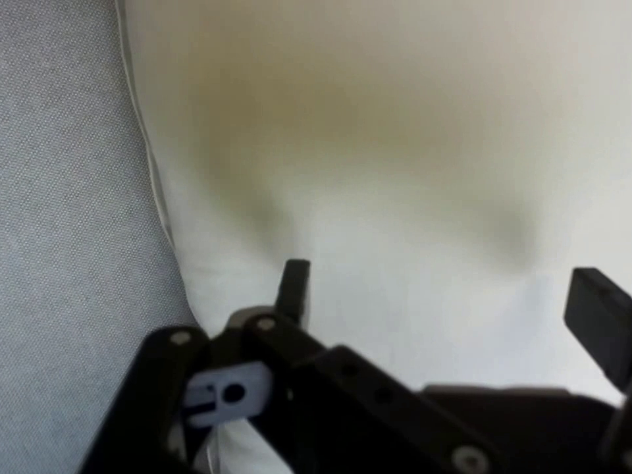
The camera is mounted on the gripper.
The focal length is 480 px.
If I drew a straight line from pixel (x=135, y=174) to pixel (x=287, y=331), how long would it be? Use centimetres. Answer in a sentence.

Measured point to point, pixel (x=135, y=174) and pixel (x=287, y=331) are 18.9 centimeters apart.

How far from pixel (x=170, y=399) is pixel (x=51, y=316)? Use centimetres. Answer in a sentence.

A string stretched from pixel (x=51, y=316) to pixel (x=170, y=399) would measure 21.8 centimeters.

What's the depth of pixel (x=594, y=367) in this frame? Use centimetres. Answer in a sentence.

From the viewpoint of this photo, pixel (x=594, y=367) is 22.3 centimeters away.

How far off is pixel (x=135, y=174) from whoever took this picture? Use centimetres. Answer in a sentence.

The estimated depth of pixel (x=135, y=174) from the camera is 26.9 centimeters.

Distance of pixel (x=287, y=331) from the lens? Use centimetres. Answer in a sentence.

The z-distance from the camera to pixel (x=287, y=331) is 11.4 centimeters.

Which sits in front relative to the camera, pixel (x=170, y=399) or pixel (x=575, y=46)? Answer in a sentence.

In this photo, of pixel (x=170, y=399) and pixel (x=575, y=46), the one closer to the camera is pixel (x=170, y=399).

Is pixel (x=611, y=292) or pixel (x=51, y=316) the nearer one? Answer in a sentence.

Pixel (x=611, y=292) and pixel (x=51, y=316) differ in depth, and the closer of them is pixel (x=611, y=292).

